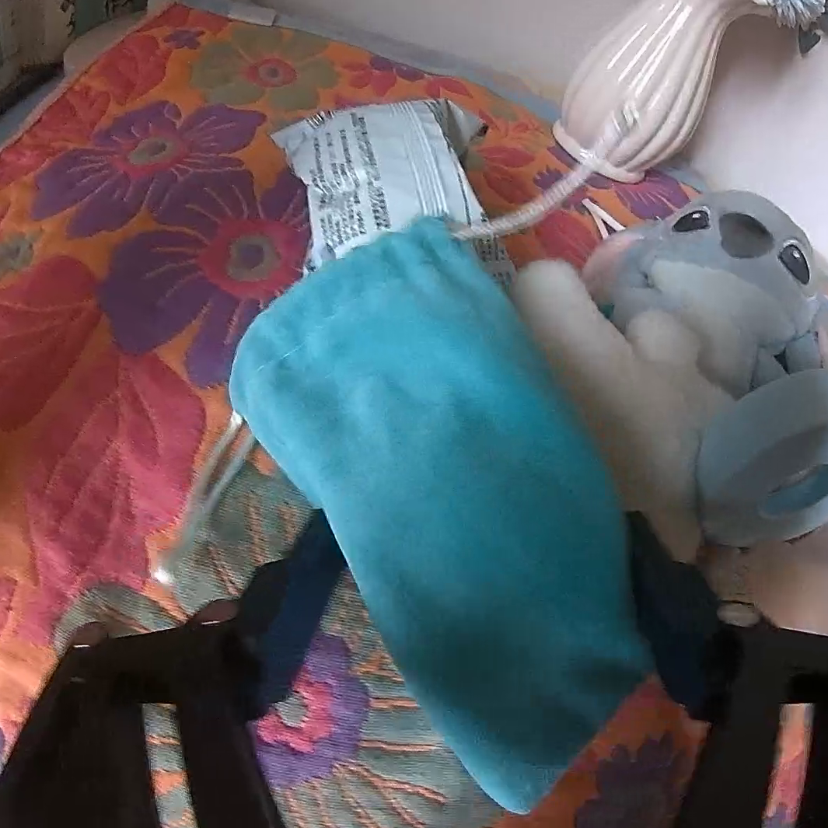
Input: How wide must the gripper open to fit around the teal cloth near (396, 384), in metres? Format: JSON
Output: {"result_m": 0.057}
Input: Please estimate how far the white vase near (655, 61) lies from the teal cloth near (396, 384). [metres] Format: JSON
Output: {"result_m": 0.255}
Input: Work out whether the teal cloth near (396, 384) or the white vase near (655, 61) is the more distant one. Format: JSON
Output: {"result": "white vase"}
